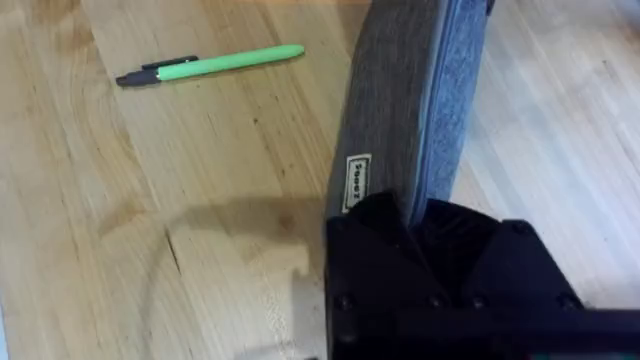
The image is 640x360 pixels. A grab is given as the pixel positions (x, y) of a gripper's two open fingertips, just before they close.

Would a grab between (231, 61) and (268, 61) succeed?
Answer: No

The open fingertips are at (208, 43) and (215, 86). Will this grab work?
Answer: Yes

